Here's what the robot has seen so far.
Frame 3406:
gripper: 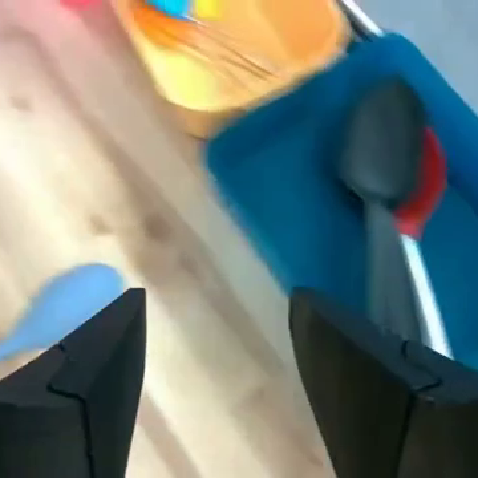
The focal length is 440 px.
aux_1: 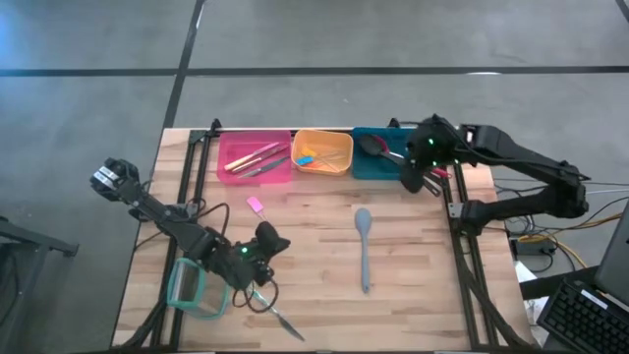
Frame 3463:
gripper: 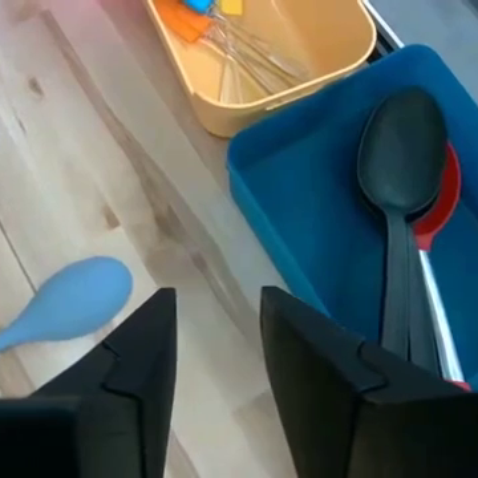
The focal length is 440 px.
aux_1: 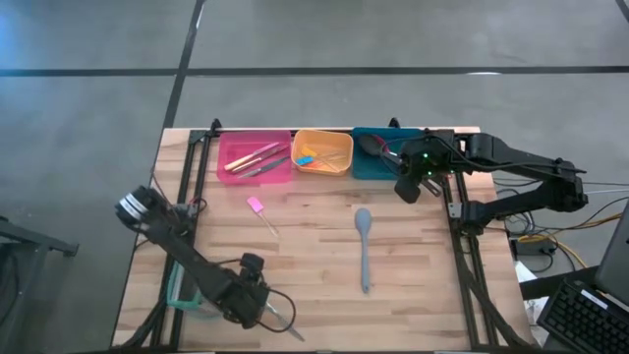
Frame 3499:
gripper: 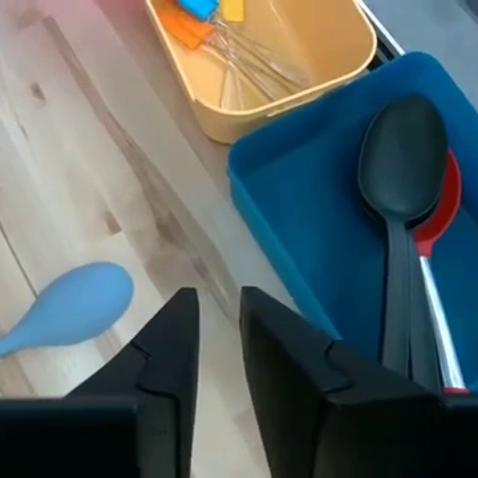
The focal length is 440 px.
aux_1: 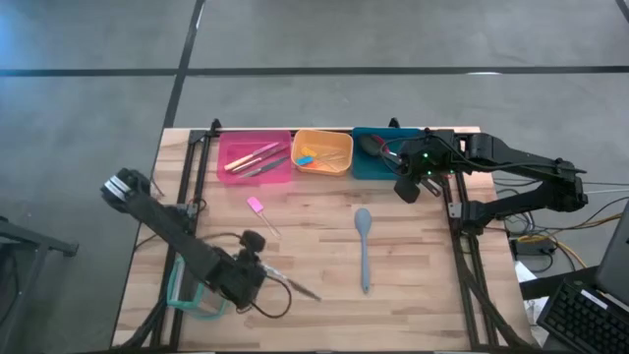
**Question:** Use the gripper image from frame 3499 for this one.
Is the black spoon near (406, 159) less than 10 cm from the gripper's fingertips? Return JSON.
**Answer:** {"value": false}

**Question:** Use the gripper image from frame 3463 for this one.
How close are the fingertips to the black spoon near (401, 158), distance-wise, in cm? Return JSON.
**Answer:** {"value_cm": 28.5}

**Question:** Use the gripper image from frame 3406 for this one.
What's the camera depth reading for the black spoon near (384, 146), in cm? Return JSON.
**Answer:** {"value_cm": 33.4}

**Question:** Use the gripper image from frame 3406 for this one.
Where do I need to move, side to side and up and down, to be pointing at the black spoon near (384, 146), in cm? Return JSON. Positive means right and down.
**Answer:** {"right_cm": 14.3, "down_cm": -0.4}

